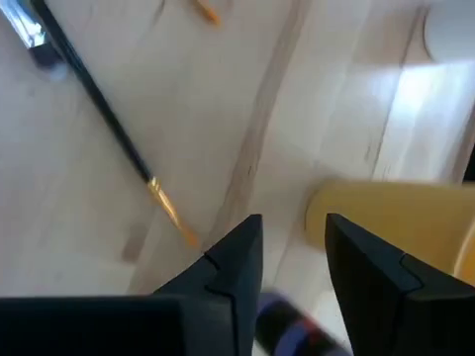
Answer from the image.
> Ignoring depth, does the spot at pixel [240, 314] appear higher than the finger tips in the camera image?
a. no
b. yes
a
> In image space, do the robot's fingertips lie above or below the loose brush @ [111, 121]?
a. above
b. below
b
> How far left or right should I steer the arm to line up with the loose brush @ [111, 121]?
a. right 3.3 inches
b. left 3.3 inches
b
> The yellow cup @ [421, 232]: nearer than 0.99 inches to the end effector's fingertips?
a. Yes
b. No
b
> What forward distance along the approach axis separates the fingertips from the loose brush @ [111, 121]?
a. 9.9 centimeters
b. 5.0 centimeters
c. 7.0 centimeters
b
